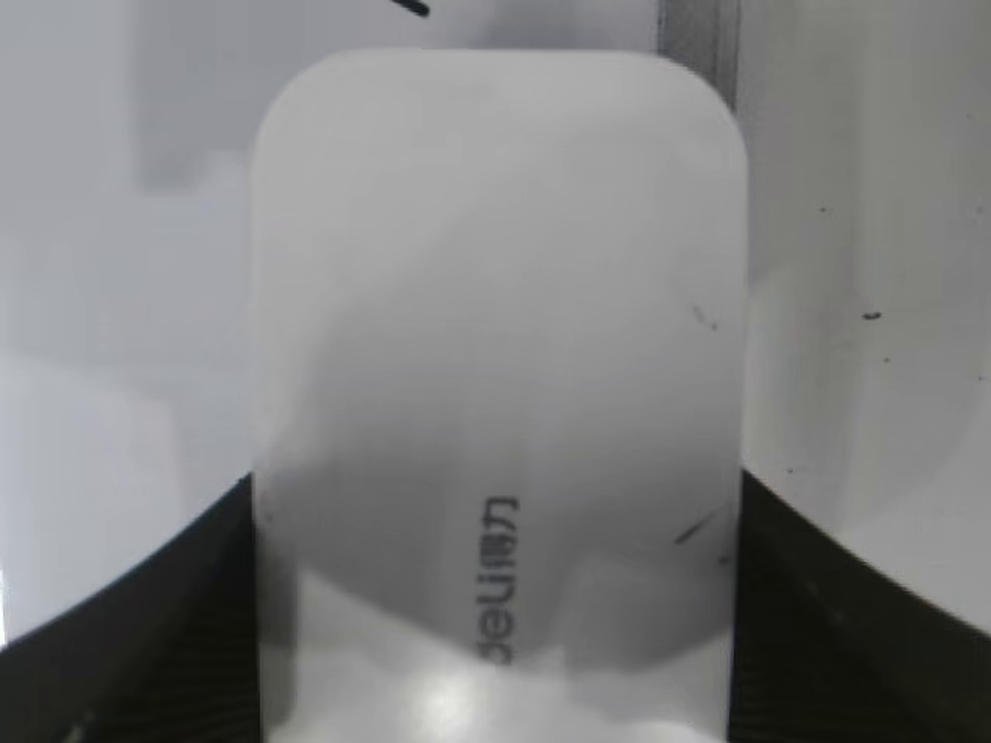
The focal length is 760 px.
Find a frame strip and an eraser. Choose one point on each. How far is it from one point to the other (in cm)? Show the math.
Frame strip: at (696, 23), depth ~ 13.3 cm
Eraser: at (496, 387), depth ~ 9.3 cm
Difference in the image plane ~ 7.0 cm
Depth difference = 13.3 - 9.3 = 4.0 cm
Total distance = sqrt(difference in the image plane**2 + depth difference**2) = sqrt(7.0**2 + 4.0**2) = 8.1 cm
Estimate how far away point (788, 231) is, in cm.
14.6
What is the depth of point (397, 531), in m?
0.09
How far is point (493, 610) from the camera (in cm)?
9.5
